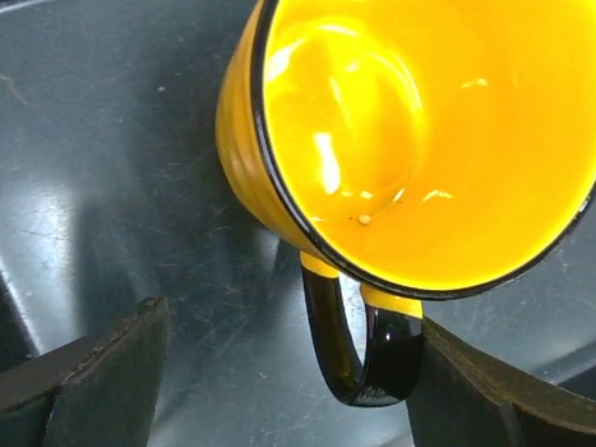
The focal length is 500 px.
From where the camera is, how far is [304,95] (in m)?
0.156

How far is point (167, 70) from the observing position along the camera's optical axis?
170 mm

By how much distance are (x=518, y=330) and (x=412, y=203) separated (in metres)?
0.101

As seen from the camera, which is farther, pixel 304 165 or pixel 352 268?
pixel 304 165

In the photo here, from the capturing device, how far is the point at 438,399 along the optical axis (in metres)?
0.107

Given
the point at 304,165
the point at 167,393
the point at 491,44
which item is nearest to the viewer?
the point at 491,44

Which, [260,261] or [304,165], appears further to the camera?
[260,261]

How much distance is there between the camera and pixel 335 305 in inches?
4.85

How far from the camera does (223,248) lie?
0.180 metres

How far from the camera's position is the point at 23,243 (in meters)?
0.161

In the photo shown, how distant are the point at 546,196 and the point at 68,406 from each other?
11.3cm

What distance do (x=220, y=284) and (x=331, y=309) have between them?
68 mm

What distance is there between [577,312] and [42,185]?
0.747ft

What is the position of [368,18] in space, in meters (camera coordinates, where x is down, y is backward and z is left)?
(-0.059, -0.147, -0.020)

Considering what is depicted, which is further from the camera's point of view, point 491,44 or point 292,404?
point 292,404

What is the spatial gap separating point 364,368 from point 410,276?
0.027 m

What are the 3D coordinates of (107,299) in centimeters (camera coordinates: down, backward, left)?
(2.6, -16.9, 6.6)

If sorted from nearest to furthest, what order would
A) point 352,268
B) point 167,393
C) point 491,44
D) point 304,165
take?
1. point 352,268
2. point 491,44
3. point 304,165
4. point 167,393

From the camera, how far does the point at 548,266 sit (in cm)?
22.1

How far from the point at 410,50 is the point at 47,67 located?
114 mm

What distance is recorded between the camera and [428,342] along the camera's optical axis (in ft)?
0.381

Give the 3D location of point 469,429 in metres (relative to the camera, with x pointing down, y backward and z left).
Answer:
(0.038, -0.089, -0.031)

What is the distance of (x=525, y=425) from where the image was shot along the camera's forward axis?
6.9 cm
